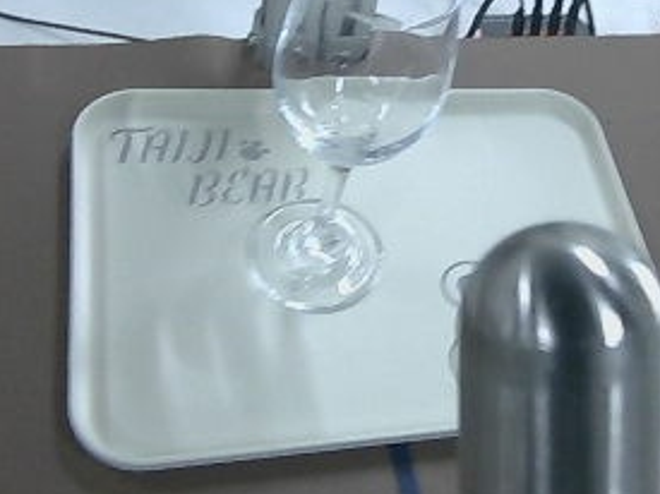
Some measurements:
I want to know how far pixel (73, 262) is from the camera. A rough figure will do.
57 cm
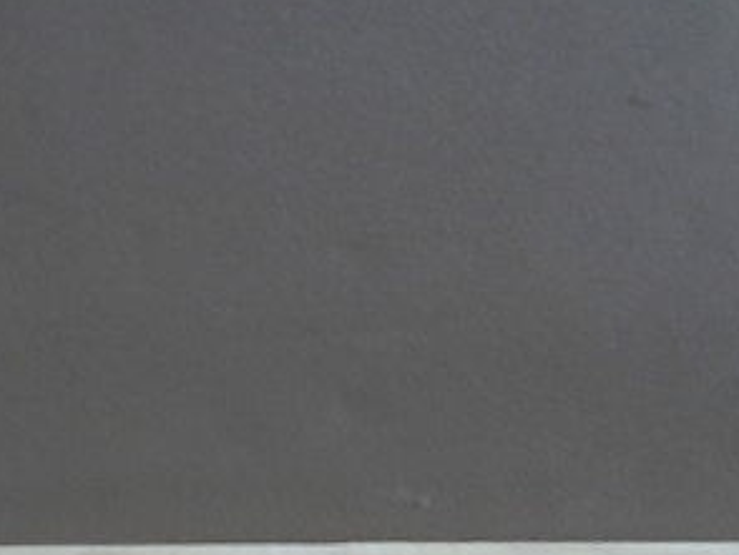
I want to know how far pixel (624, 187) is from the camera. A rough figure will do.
18 cm
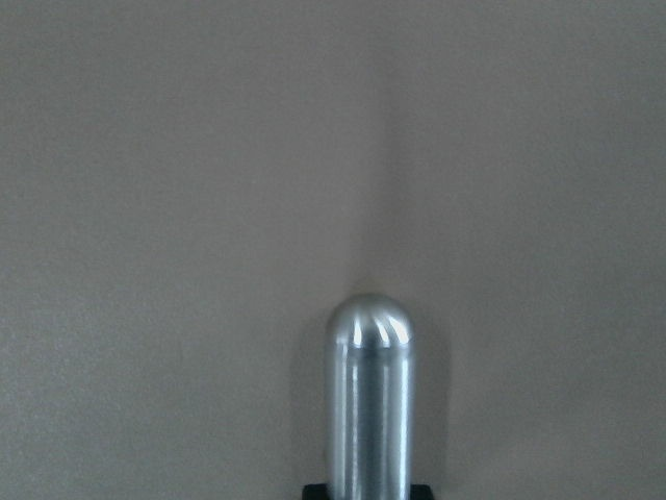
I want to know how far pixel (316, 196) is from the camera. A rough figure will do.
13 cm
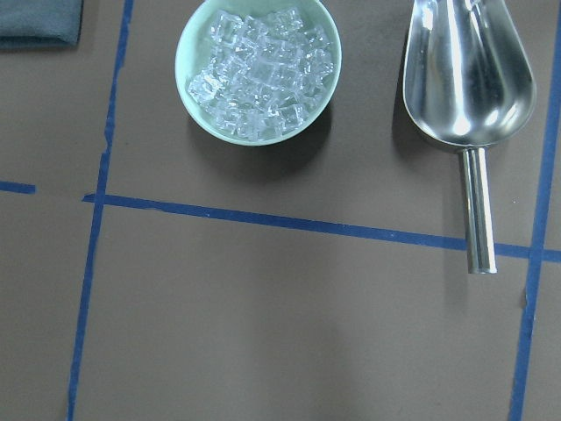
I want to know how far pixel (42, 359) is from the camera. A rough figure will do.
41 cm
